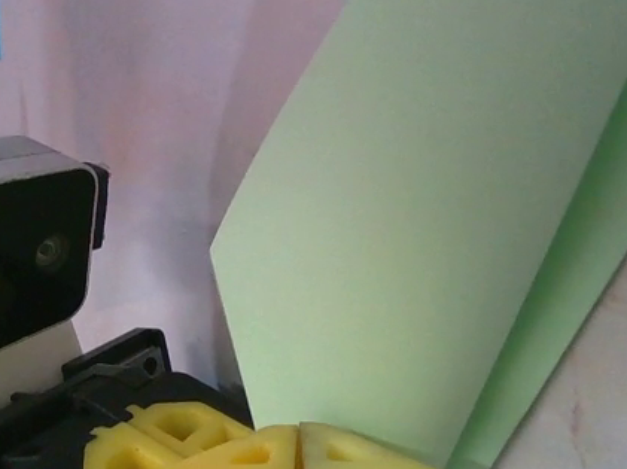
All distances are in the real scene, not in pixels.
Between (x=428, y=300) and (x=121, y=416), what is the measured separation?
0.08 metres

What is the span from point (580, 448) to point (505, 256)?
3.1 cm

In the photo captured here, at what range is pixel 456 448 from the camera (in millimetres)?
108

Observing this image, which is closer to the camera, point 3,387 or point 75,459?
point 75,459

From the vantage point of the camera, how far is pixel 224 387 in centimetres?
18.6

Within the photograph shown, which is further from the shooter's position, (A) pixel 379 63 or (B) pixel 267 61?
(B) pixel 267 61

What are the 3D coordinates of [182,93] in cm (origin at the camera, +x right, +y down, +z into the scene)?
(-4.0, -4.4, 18.0)

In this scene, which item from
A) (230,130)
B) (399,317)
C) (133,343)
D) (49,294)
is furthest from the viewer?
(133,343)

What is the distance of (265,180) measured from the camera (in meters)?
0.13

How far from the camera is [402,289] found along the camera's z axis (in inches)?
4.18

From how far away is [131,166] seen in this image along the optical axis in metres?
0.22

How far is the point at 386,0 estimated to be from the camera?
0.344ft

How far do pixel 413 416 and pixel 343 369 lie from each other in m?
0.02

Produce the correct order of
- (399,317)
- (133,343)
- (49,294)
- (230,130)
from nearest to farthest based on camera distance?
(399,317) → (49,294) → (230,130) → (133,343)

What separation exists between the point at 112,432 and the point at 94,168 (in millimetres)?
63

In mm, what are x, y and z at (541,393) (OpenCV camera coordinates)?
(36, 25, 93)

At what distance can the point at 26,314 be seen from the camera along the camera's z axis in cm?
13.1

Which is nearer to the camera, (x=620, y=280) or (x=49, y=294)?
(x=620, y=280)

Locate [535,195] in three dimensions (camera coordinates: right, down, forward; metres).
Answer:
(0.033, -0.006, 0.088)

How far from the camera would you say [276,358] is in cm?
12.4

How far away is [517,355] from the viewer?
9.6 cm

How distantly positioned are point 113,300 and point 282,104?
0.547 ft
